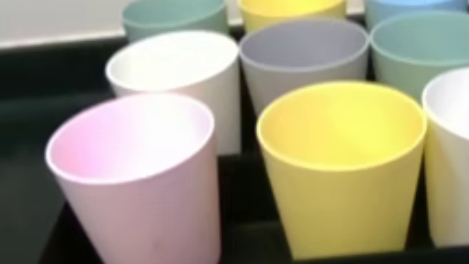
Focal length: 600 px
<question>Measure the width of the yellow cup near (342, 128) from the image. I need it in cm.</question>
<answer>Approx. 7.2 centimetres</answer>
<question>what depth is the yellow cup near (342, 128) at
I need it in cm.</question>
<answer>Approx. 33.7 centimetres</answer>
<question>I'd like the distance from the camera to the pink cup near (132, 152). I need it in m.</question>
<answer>Approx. 0.327 metres</answer>
